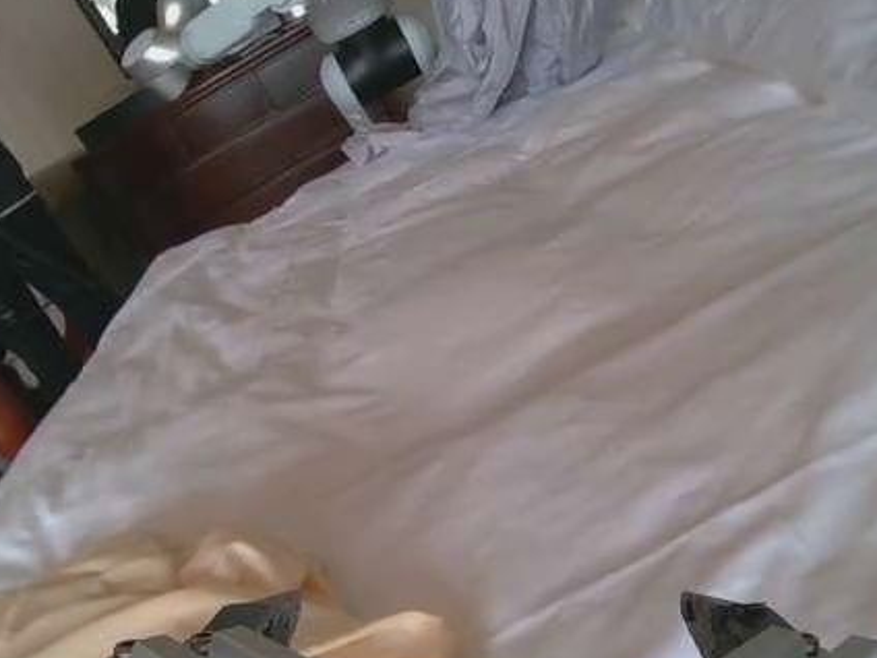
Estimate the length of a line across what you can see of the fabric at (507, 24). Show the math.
Physical size ≈ 27.8 cm
Edges: (439, 24), (613, 24)
Size in pixels = 613 − 439 = 174 px
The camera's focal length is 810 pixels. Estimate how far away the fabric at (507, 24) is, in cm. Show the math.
Distance = focal length × physical size ÷ size in pixels = 810 × 27.8 ÷ 174 = 129.4 cm
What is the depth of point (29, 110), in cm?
324.7
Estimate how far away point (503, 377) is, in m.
0.62
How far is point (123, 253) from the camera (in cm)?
306.4
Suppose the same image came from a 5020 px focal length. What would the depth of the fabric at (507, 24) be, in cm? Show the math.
Distance = focal length × physical size ÷ size in pixels = 5020 × 27.8 ÷ 174 = 802.0 cm
